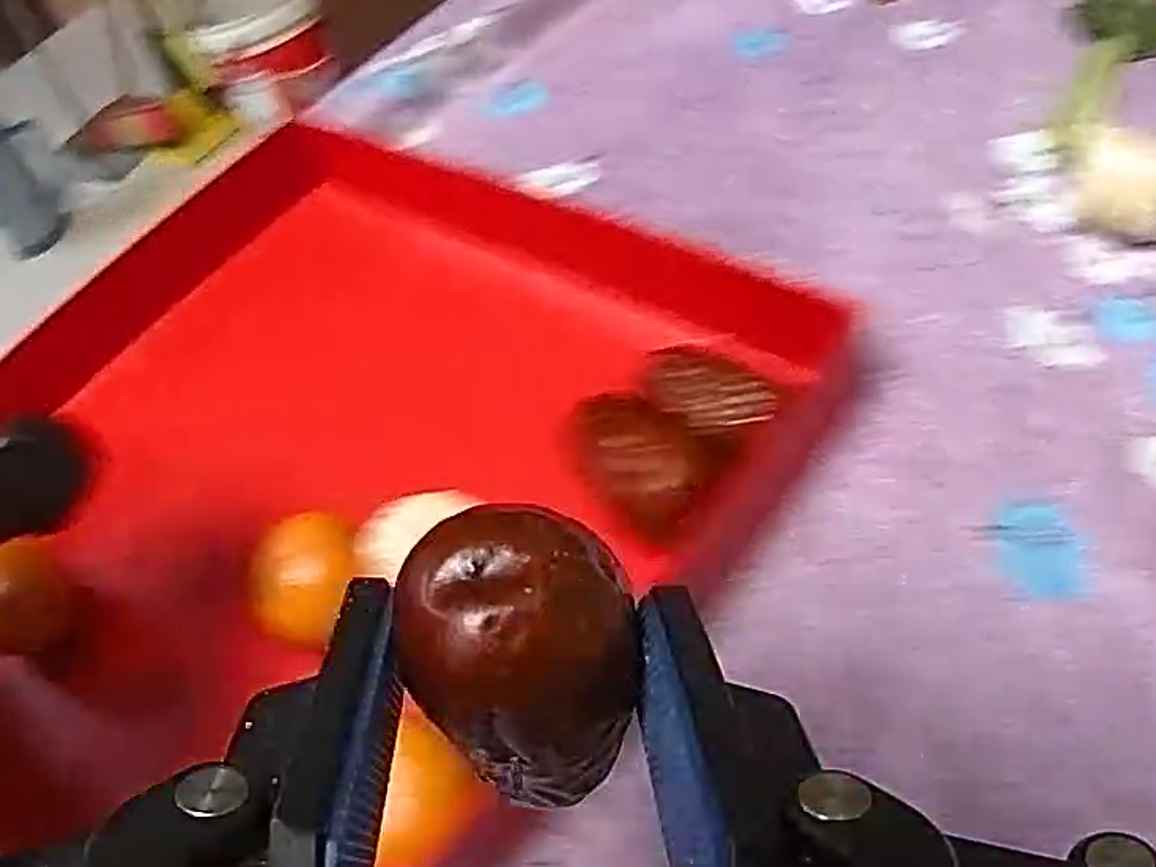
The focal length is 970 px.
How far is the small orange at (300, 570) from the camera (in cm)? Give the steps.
True size ≈ 3.3 cm
Edges: (274, 636), (325, 512)
Size in pixels = √((325 - 274)² + (636 - 512)²) = 134 px
Distance from the camera = focal length · true size / size in pixels = 970 · 3.3 / 134 = 23.9 cm
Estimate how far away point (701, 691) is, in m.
0.096
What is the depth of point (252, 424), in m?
0.298
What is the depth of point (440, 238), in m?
0.336
